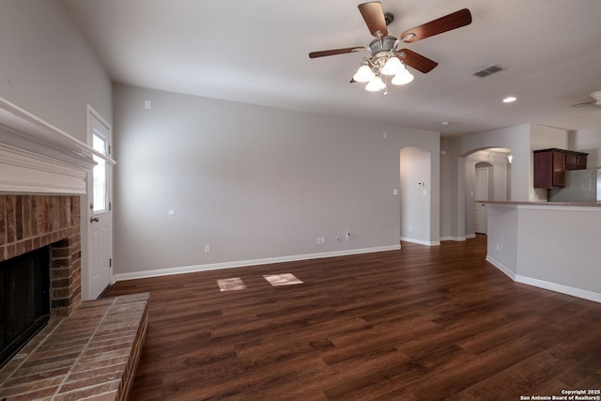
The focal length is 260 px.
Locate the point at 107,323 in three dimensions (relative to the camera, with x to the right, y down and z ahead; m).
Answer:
(-1.40, 0.89, 1.89)

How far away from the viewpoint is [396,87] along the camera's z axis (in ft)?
12.3

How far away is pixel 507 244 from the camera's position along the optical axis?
4105mm

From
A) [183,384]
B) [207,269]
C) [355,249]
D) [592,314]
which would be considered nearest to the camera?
[183,384]

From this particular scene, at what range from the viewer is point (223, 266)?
4.30 meters

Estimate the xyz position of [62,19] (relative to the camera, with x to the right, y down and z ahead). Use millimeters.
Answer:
(-1949, -1484, 2135)

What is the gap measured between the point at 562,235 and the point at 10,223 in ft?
17.1

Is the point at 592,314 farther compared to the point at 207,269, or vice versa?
the point at 207,269

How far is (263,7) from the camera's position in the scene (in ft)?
7.06

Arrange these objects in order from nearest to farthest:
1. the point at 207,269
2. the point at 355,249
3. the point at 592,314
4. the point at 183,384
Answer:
the point at 183,384 < the point at 592,314 < the point at 207,269 < the point at 355,249

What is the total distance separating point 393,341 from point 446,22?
2447mm

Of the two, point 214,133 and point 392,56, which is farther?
point 214,133

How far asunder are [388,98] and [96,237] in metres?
4.44

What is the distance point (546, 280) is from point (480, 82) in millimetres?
2789

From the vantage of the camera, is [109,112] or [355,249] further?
[355,249]

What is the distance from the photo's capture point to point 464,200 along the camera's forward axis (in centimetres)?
718

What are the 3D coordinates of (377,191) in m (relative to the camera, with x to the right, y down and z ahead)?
(1.69, -0.21, 5.70)

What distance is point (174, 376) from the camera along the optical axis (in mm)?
1772

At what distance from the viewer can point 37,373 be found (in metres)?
1.35

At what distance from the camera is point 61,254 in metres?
1.94

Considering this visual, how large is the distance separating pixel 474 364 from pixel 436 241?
16.5ft

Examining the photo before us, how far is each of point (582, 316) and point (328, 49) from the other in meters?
3.81

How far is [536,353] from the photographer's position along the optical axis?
2023 millimetres
